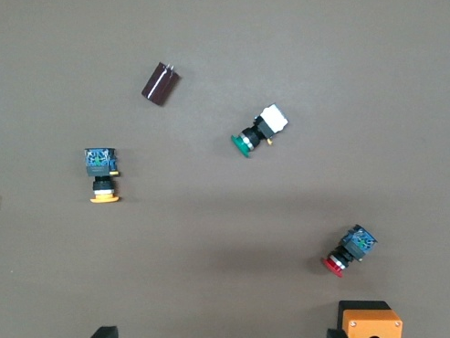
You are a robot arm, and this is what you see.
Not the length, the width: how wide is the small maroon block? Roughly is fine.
roughly 0.03 m
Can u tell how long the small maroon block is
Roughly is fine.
roughly 0.05 m
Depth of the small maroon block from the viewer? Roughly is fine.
roughly 0.48 m
